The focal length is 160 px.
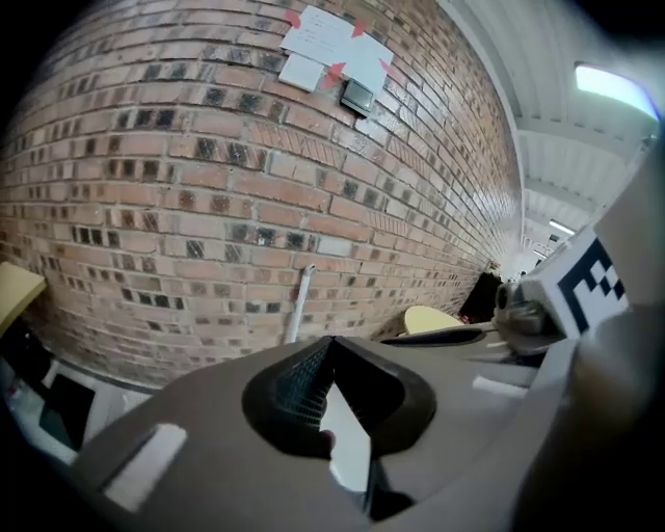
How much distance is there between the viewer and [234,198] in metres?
0.314

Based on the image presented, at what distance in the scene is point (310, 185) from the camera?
1.229ft

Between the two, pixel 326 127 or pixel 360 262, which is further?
pixel 360 262

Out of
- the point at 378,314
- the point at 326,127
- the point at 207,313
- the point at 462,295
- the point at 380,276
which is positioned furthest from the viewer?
the point at 462,295

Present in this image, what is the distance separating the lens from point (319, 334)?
0.658 m

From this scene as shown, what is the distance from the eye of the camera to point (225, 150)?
10.12 inches

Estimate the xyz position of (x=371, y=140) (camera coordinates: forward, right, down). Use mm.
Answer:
(376, 109, -355)

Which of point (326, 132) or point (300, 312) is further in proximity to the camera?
point (300, 312)

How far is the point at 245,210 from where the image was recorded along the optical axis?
338 mm

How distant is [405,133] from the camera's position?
1.316 feet

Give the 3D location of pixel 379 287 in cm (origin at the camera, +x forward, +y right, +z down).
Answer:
(68.3, 20.8, 10.4)

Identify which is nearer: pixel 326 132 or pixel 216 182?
pixel 216 182

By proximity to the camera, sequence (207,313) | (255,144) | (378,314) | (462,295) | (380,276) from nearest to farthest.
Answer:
1. (255,144)
2. (207,313)
3. (380,276)
4. (378,314)
5. (462,295)

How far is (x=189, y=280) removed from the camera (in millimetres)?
340

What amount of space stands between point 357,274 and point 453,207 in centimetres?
64.3

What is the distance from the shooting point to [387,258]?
0.616m

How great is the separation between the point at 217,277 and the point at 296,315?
0.278 meters

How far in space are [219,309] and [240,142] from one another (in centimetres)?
46.0

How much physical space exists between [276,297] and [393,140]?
625mm

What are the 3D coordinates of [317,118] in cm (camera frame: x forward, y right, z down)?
(30.0, -3.9, -35.4)

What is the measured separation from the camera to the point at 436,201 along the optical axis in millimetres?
603

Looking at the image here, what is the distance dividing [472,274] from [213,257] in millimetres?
2059

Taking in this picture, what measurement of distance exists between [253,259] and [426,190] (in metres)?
0.676
